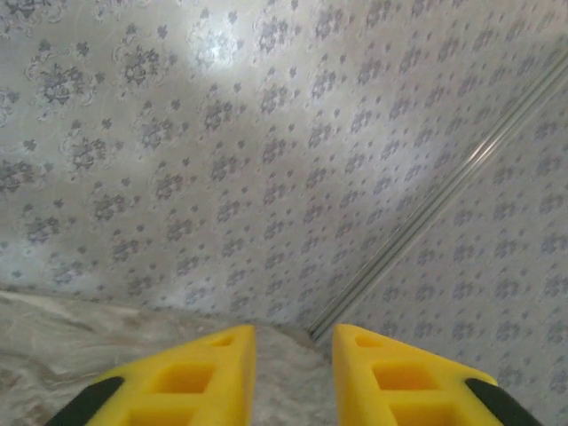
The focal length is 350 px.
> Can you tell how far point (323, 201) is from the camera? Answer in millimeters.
That's 702 mm.
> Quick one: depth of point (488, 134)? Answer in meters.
0.835 m from the camera.
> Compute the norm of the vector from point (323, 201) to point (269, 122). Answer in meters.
About 0.223 m apart.
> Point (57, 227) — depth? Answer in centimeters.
Approximately 47.4 cm.
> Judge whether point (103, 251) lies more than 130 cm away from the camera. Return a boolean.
False
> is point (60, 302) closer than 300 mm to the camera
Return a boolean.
False
